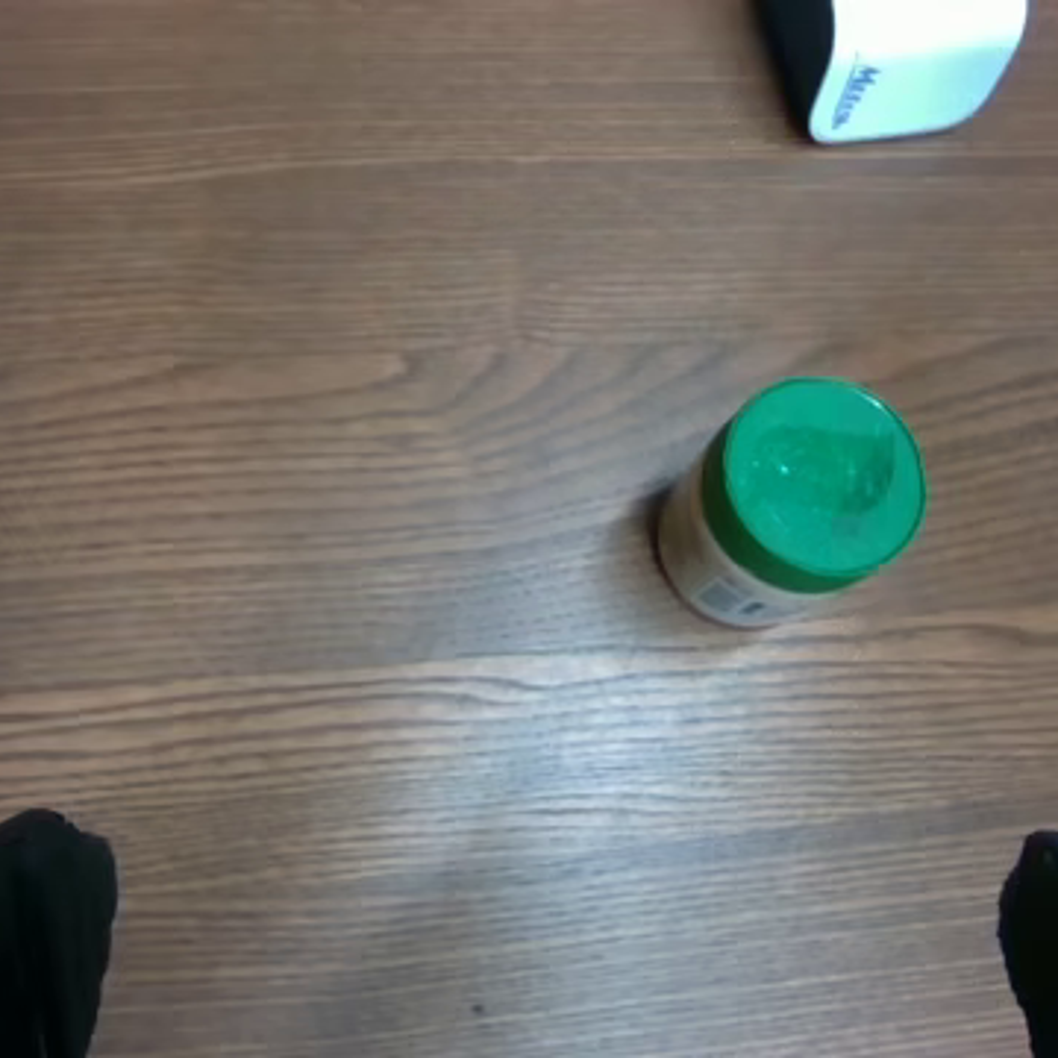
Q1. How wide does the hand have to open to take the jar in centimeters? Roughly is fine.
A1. 6 centimeters

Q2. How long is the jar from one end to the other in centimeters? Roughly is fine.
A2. 10 centimeters

